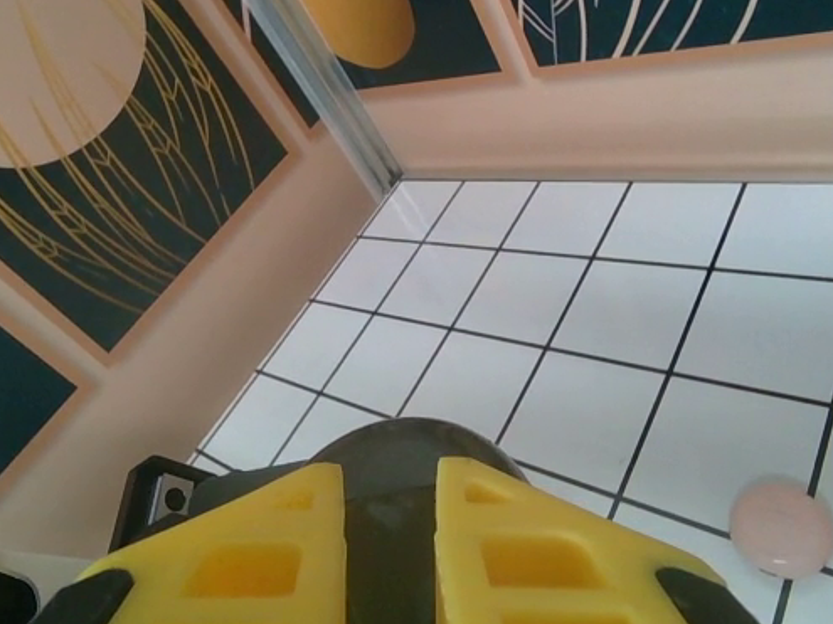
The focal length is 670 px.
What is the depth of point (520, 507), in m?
0.076
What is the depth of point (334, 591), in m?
0.062
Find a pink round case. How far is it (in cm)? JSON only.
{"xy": [785, 523], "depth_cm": 35.5}
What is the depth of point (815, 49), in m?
0.484
